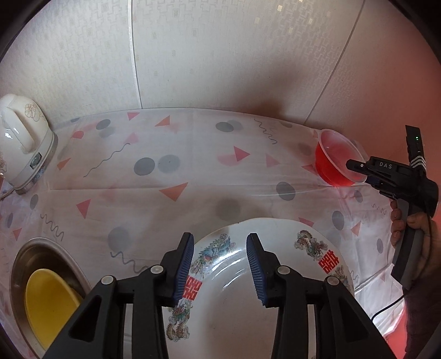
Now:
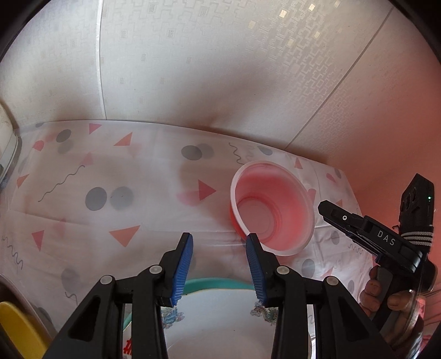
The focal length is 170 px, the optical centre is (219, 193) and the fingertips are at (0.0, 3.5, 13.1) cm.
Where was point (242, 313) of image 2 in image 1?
[287, 245]
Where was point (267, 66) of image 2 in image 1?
[276, 52]
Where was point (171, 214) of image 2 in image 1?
[214, 173]
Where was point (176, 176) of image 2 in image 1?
[215, 145]
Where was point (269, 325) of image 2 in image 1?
[312, 260]
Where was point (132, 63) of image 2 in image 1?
[164, 58]
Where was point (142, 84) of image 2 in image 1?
[174, 75]
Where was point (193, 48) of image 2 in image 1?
[215, 43]
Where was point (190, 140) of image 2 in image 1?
[221, 118]
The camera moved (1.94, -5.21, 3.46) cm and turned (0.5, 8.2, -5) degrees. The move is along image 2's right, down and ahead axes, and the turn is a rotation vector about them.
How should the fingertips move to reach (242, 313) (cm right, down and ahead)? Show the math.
Same point in image 1: (287, 245)
Lens distortion: too large to triangulate
Depth by eye ≈ 12.7 cm
Right of the camera ≈ 2.1 cm
Down from the camera ≈ 11.1 cm
From the fingertips = (right, down, depth) - fingertips = (2.1, 11.1, 12.7) - (0.0, 3.5, 13.1) = (2.1, 7.6, -0.4) cm
Between the fingers? no
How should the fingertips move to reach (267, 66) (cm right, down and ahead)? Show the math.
Same point in image 1: (276, 52)
Lens distortion: too large to triangulate
Depth by eye ≈ 19.2 cm
Right of the camera ≈ 7.1 cm
Down from the camera ≈ -18.7 cm
From the fingertips = (right, down, depth) - fingertips = (7.1, -18.7, 19.2) - (0.0, 3.5, 13.1) = (7.1, -22.2, 6.1) cm
Between the fingers? no
